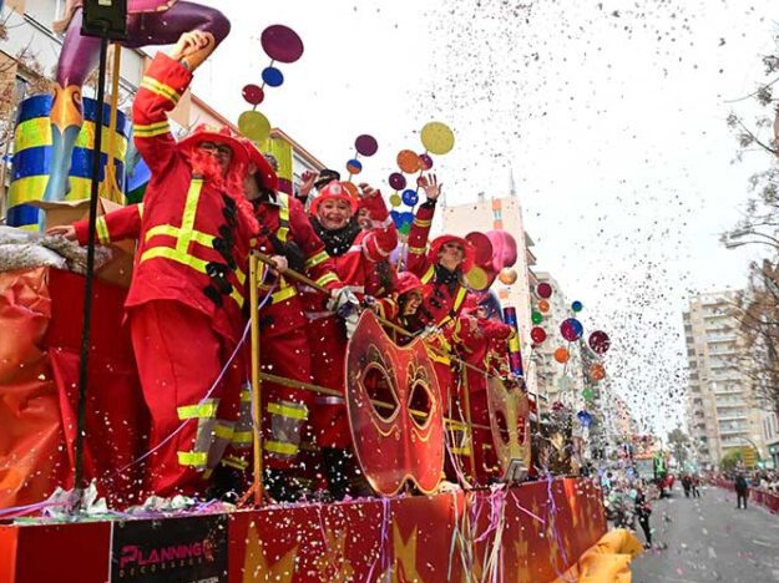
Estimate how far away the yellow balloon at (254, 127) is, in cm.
513.7
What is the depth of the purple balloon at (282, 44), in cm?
516.8
